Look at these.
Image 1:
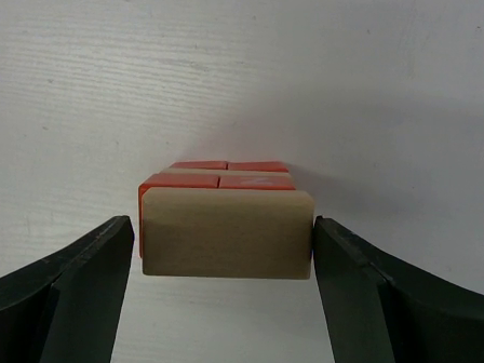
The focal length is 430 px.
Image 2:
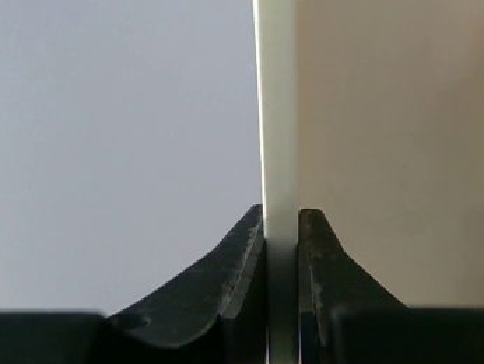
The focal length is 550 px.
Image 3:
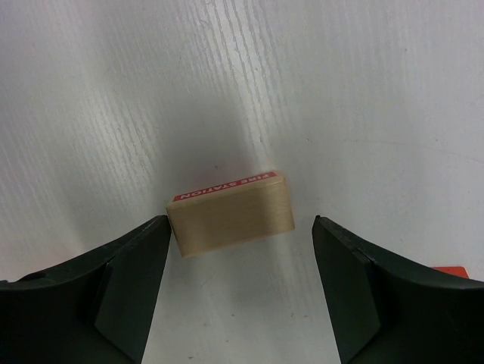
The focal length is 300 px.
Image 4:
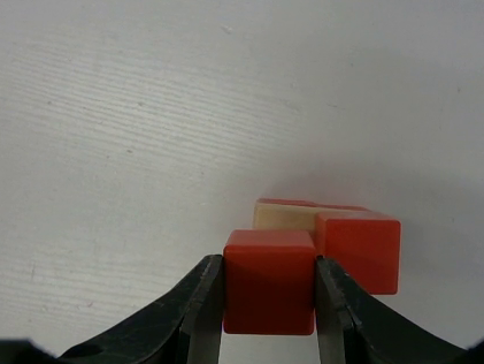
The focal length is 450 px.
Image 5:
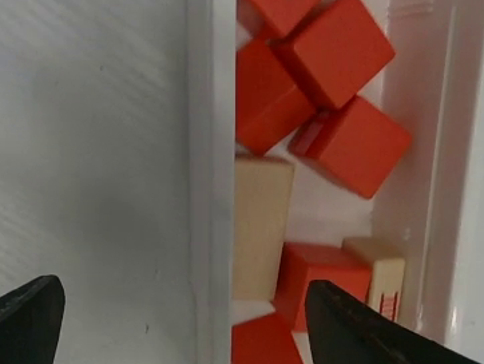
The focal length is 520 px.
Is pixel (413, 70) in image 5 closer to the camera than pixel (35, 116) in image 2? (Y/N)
Y
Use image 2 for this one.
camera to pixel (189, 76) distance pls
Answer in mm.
595 mm
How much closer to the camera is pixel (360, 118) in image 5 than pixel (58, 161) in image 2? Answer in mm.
386 mm
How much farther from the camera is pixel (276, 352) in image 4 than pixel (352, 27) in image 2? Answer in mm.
85 mm
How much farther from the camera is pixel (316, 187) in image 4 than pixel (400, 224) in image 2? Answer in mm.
55 mm
